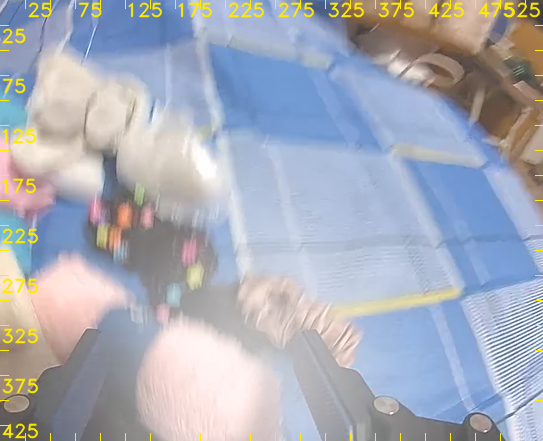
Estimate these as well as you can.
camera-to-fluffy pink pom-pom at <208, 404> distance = 4.2 in
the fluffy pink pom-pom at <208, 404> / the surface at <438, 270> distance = 8.5 in
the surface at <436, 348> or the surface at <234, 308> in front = the surface at <234, 308>
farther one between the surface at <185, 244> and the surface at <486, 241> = the surface at <486, 241>
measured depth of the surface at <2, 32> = 14.8 in
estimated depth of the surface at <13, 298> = 4.1 in
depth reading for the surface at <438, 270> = 10.0 in
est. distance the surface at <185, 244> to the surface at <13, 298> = 3.3 in
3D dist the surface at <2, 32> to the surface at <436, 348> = 26.6 in
